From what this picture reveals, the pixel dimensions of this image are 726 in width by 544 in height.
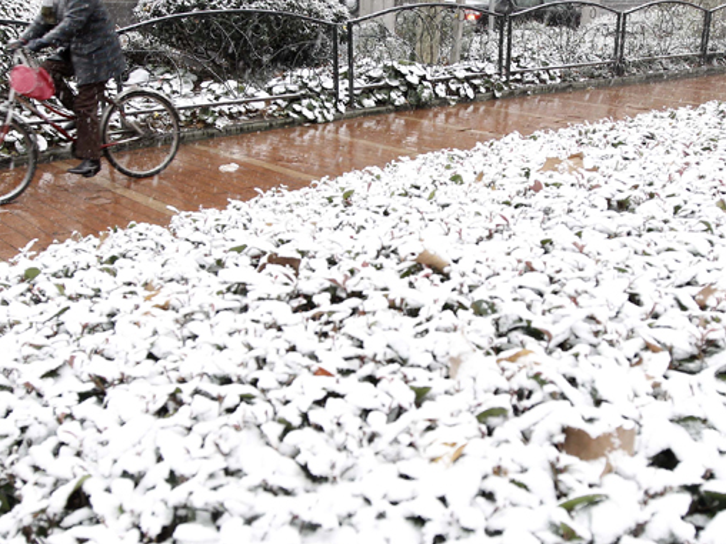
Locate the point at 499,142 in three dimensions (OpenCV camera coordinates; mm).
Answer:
(1218, -1159, 6581)

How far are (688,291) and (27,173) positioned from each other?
187 inches

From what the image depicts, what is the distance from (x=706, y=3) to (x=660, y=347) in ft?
55.1

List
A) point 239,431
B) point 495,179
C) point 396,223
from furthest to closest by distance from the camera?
point 495,179 → point 396,223 → point 239,431

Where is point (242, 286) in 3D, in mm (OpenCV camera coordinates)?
(-462, 56, 3003)

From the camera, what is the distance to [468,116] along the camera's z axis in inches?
328

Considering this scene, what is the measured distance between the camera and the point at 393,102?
8.56 m

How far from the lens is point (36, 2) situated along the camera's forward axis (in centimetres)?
796

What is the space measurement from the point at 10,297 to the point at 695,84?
1007cm

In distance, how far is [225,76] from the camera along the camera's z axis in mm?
9030

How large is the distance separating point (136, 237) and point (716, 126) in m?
5.01

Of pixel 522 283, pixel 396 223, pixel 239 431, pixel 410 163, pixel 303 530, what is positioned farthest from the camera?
pixel 410 163

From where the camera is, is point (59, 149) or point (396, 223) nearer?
point (396, 223)

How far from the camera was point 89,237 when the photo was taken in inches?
181

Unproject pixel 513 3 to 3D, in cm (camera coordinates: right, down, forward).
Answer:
(386, -688, 1888)

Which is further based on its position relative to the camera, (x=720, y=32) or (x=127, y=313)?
(x=720, y=32)

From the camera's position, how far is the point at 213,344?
2476 mm

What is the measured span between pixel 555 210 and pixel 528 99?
618 cm

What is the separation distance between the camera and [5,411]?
230cm

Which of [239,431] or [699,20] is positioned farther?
[699,20]

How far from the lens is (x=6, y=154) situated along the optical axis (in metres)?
6.20

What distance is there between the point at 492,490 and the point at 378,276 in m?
1.29

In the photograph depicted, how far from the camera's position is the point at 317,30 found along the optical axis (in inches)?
351
